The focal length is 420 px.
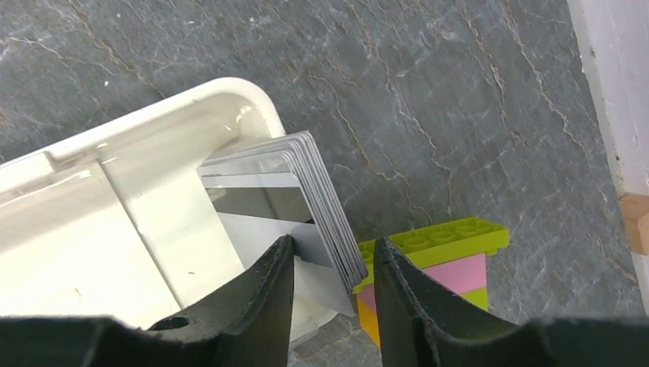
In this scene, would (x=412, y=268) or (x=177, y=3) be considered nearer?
(x=412, y=268)

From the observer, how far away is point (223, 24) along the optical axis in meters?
0.19

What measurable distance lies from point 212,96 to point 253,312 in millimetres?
120

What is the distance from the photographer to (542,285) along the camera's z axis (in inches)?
10.64

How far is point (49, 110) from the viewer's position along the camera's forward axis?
7.05 inches

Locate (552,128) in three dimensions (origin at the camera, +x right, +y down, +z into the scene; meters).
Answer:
(0.143, -0.035, 0.256)

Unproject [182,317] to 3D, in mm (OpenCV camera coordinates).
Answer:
(-27, 25, 78)

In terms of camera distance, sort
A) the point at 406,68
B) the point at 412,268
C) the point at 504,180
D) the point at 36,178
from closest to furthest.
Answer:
1. the point at 412,268
2. the point at 36,178
3. the point at 406,68
4. the point at 504,180

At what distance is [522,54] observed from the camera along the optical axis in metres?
0.24

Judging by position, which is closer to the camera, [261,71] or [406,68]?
[261,71]

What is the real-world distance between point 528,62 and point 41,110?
25.3cm

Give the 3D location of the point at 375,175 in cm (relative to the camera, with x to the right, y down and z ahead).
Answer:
(2.8, -0.4, 22.5)

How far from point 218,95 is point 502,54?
16.4cm

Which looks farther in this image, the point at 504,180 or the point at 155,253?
the point at 504,180

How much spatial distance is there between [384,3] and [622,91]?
0.587 ft

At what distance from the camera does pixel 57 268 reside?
183mm

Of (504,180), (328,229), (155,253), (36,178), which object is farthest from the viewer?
(504,180)

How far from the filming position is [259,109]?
0.580 feet

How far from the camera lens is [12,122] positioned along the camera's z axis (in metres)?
0.18

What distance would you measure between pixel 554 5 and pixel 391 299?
23.5 centimetres

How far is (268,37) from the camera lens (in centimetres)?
20.1

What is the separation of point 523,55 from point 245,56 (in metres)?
0.16

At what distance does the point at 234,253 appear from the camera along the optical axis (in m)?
0.21
